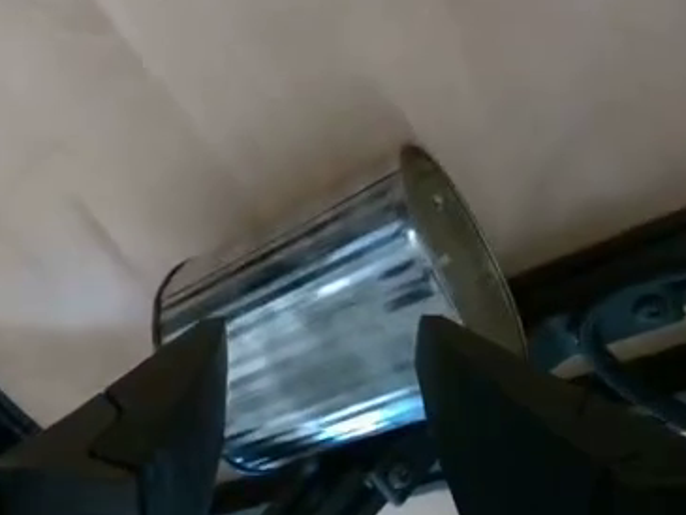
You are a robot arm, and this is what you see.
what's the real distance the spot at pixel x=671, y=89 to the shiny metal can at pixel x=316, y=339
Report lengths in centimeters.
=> About 11.9 centimeters apart.
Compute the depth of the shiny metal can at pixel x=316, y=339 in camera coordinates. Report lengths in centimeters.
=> Estimated at 16.6 centimeters.
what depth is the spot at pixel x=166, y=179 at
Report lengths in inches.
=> I'd estimate 8.3 inches.
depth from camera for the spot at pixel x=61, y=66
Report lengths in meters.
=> The spot at pixel x=61, y=66 sits about 0.189 meters away.
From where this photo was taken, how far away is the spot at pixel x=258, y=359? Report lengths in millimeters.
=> Estimated at 170 millimeters.
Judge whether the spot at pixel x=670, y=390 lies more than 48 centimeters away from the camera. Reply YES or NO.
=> NO
